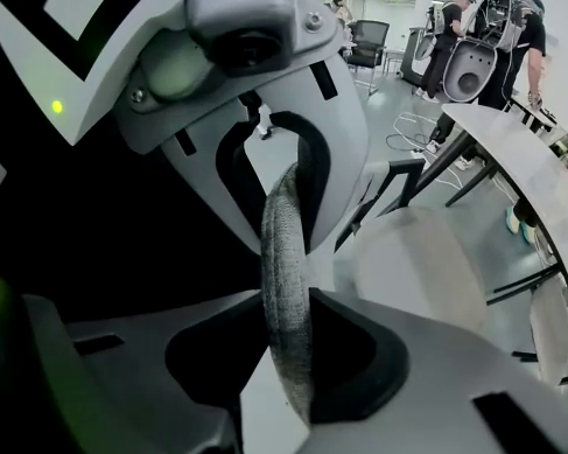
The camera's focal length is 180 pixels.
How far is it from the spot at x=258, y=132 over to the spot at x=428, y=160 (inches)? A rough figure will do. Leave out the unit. 62
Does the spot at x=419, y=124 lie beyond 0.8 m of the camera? Yes.
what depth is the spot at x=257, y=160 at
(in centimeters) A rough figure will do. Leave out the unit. 137
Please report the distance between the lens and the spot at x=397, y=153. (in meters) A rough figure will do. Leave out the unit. 1.25
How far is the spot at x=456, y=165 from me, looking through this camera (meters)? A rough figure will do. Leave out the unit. 1.13
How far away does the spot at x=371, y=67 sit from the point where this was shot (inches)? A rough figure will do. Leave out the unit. 59
